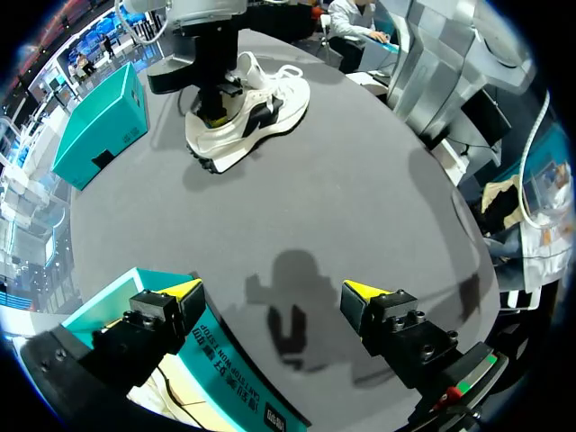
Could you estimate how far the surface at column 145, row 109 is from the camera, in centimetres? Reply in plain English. From the viewpoint of this photo, the surface at column 145, row 109 is 41.8 centimetres away.
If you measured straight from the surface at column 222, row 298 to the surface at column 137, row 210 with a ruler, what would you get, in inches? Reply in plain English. The segment joining the surface at column 222, row 298 and the surface at column 137, row 210 has a length of 10.0 inches.
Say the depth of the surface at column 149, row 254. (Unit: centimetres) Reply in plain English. The camera is separated from the surface at column 149, row 254 by 28.5 centimetres.
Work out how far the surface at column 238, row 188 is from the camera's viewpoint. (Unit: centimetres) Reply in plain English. The camera is separated from the surface at column 238, row 188 by 32.9 centimetres.
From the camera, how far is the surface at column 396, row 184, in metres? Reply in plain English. The estimated depth of the surface at column 396, row 184 from the camera is 0.338 metres.
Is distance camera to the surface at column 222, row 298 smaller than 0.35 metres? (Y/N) Y
